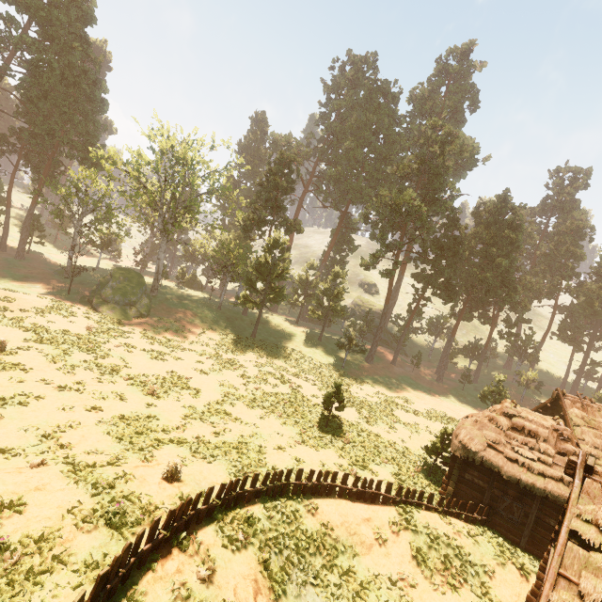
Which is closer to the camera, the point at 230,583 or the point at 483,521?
the point at 230,583

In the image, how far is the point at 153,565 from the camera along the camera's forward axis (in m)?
8.23

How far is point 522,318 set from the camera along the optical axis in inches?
2040

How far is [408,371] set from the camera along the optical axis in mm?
48188

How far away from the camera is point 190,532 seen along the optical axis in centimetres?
991

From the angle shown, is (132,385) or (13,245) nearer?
(132,385)

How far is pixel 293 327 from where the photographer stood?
1861 inches

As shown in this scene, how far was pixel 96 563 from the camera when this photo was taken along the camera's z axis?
7.55 meters

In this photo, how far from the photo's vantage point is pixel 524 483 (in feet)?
51.0

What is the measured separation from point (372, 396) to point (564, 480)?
1823 centimetres

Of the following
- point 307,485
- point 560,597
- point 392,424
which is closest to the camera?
point 560,597

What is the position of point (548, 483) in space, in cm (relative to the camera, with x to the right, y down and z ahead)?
(1247, 920, 1514)

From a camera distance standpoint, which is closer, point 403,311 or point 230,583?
point 230,583

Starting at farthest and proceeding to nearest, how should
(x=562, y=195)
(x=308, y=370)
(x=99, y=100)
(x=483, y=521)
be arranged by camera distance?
(x=562, y=195)
(x=99, y=100)
(x=308, y=370)
(x=483, y=521)

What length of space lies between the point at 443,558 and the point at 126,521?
13.7m

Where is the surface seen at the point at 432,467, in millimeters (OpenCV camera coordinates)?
(8855, 11204, 20312)

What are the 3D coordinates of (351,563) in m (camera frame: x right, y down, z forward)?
(2.10, 10.98, 12.57)

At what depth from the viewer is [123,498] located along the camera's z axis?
9.73 m

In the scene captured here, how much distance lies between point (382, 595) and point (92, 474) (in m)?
11.7

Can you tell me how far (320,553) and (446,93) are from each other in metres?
75.9

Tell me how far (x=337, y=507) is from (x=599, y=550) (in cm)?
926

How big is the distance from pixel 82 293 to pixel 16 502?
34.3 meters

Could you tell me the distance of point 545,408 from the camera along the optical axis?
24.4 meters
